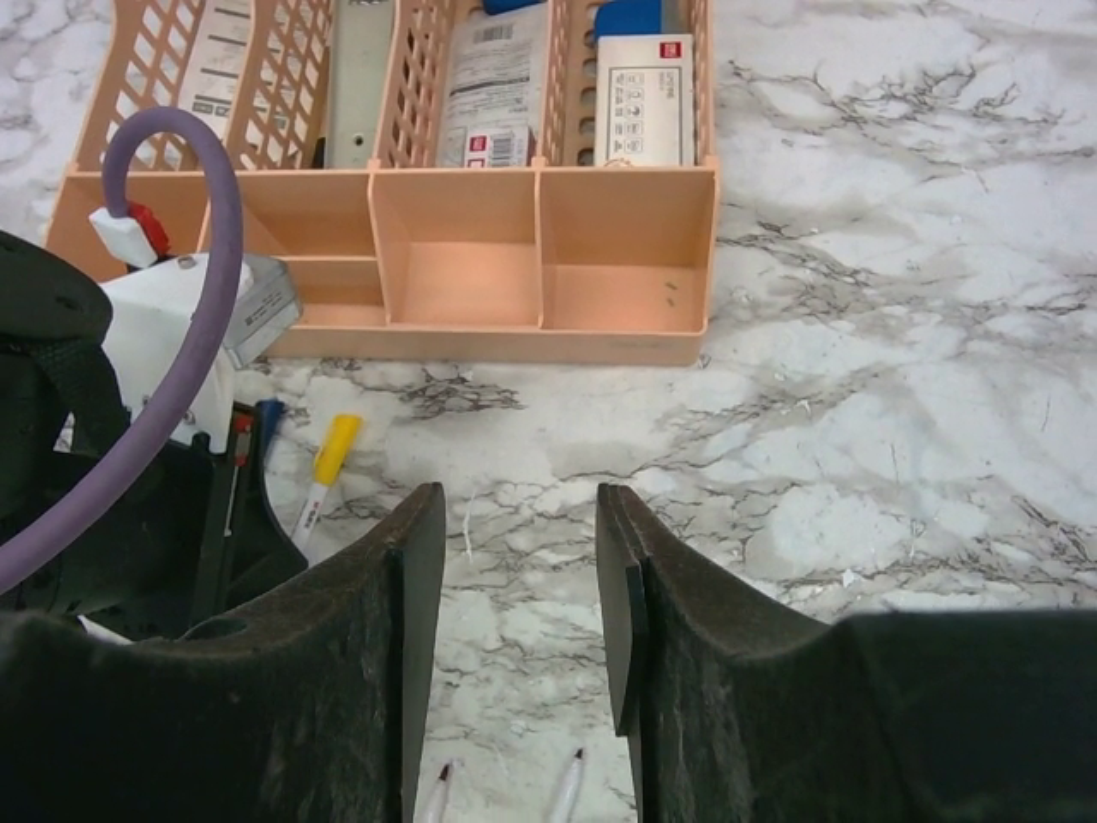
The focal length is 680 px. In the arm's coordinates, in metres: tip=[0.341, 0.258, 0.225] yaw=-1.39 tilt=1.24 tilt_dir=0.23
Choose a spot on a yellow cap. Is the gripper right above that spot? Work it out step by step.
Yellow cap: pixel (345, 427)
Going straight down, the gripper lands at: (583, 591)
Offset right in the picture ≈ -0.129 m
Offset up in the picture ≈ 0.090 m
Picture right, in the arm's axes = (cos(yaw), sin(yaw)) = (cos(-1.39), sin(-1.39)) = (0.180, -0.984)
Picture up, in the arm's axes = (-sin(yaw), cos(yaw)) = (0.984, 0.180)
Move = offset right × picture right + offset up × picture up = -0.129 × (0.180, -0.984) + 0.090 × (0.984, 0.180) = (0.065, 0.143) m
Target = tip + move = (0.341, 0.258) + (0.065, 0.143) = (0.406, 0.401) m
Length of the move = √(0.065² + 0.143²) = 0.157 m
Lined up (within 0.02 m)? 0.157 ≥ 0.02, so no
